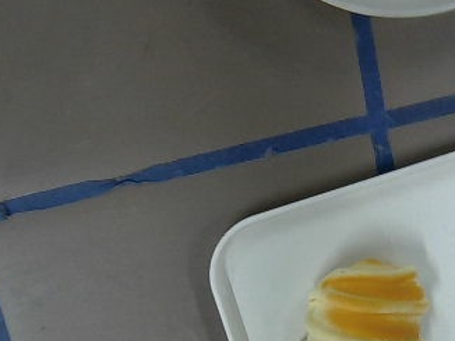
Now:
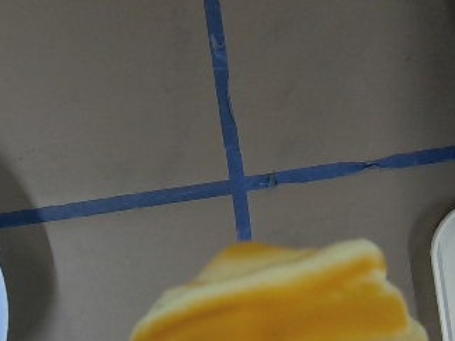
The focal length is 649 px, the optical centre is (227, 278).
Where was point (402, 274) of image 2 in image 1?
[188, 309]
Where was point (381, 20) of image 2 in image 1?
[105, 2]
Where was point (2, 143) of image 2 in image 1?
out of view
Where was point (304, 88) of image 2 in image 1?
[24, 96]
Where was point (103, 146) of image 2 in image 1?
out of view
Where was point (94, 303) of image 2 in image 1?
out of view
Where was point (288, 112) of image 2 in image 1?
[9, 126]
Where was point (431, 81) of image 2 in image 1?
[183, 72]
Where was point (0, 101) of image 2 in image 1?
out of view
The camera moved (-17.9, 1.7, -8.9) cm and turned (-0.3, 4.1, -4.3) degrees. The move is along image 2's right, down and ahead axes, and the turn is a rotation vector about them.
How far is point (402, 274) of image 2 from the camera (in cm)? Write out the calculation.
Match in image 1: (188, 309)
Lens distortion: small
Without the rotation = (188, 309) rotated by (0.3, -4.1, 4.3) degrees = (139, 301)
Disparity in x = 139 - 402 = -263 px
Pixels from centre = 139 - 227 = -88 px
Depth = (focal length · move right - pixels from centre · move ahead) / disparity = (649 · (-17.9) - (-88) · (-8.9)) / (-263) = (-11617.1 - 783.2) / (-263) = -12400.3 / (-263) = 47.1 cm
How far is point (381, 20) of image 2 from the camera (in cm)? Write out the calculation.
Match in image 1: (105, 2)
Lens distortion: small
Without the rotation = (105, 2) rotated by (0.3, -4.1, 4.3) degrees = (78, -17)
Disparity in x = 78 - 381 = -303 px
Pixels from centre = 78 - 227 = -149 px
Depth = (focal length · move right - pixels from centre · move ahead) / disparity = (649 · (-17.9) - (-149) · (-8.9)) / (-303) = (-11617.1 - 1326.1) / (-303) = -12943.2 / (-303) = 42.7 cm
